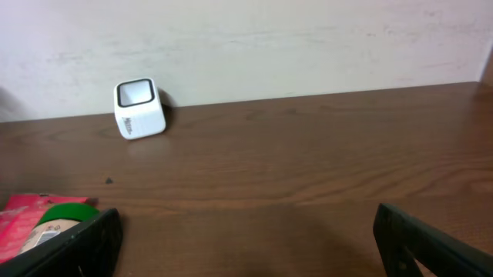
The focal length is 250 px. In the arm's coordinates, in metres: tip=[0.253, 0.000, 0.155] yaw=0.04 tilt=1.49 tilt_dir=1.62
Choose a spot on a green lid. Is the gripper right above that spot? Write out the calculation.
Green lid: at (78, 211)
Going straight down, the gripper lands: below the image
Offset right in the image ≈ -0.181 m
Offset up in the image ≈ 0.115 m
Image right, in the arm's axes = (cos(yaw), sin(yaw)) = (cos(0.04), sin(0.04)) = (0.999, 0.040)
Image up, in the arm's axes = (-sin(yaw), cos(yaw)) = (-0.040, 0.999)
Move = offset right * image right + offset up * image up = -0.181 * (0.999, 0.040) + 0.115 * (-0.040, 0.999) = (-0.185, 0.108) m
Goal = tip + move = (0.253, 0.000) + (-0.185, 0.108) = (0.068, 0.108) m
Length of the move = sqrt((-0.185)^2 + 0.108^2) = 0.214 m
Lined up (within 0.02 m)? 0.214 >= 0.02, so no
